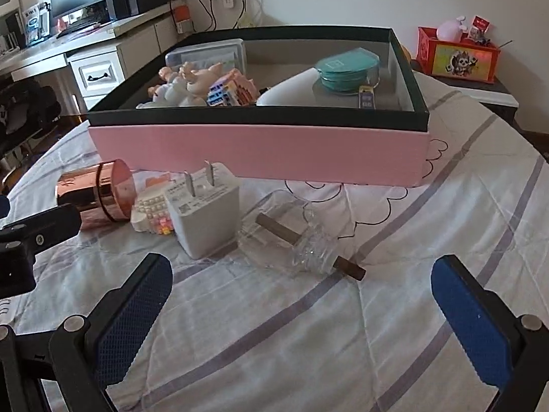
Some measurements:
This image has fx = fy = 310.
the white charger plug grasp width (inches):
1.6
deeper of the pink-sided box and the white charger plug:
pink-sided box
